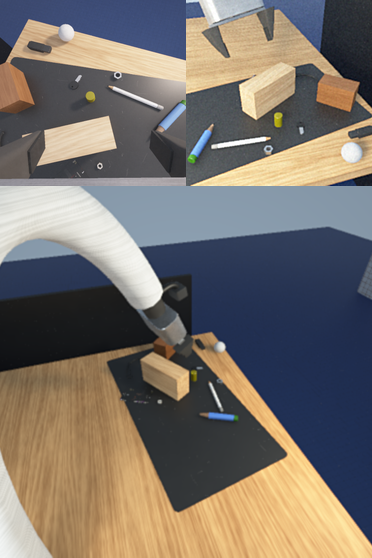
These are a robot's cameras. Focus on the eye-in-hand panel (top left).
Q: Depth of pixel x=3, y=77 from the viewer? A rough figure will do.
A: approx. 10 in
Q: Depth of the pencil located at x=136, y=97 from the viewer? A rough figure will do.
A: approx. 11 in
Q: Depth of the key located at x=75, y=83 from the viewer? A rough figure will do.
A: approx. 12 in
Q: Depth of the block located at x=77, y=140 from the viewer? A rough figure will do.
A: approx. 8 in
